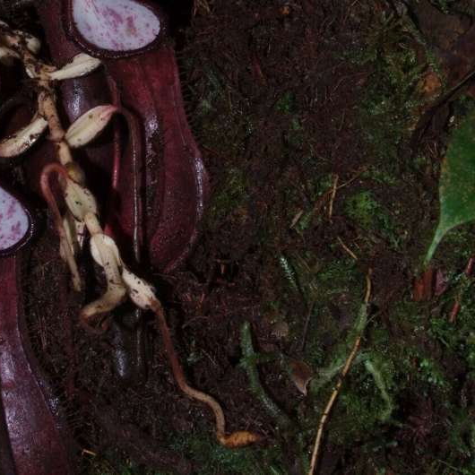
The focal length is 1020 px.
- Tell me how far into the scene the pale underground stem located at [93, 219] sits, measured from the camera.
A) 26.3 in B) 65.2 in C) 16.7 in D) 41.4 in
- C
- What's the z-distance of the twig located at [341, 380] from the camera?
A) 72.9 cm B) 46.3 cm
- B
